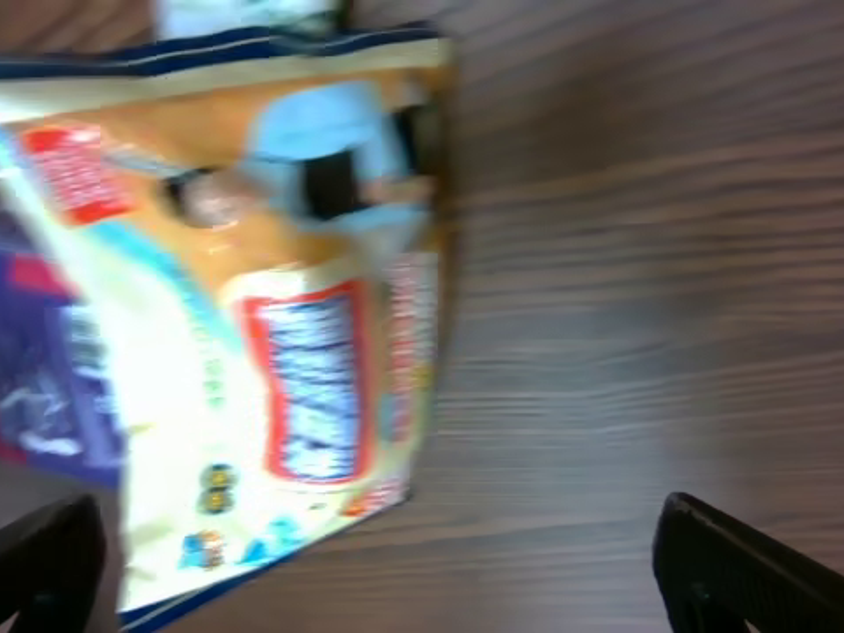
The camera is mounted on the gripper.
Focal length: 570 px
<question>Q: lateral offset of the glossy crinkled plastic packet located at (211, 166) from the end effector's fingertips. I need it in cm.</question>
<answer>left by 4.3 cm</answer>
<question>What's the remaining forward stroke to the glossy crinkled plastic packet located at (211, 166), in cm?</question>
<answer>7.7 cm</answer>
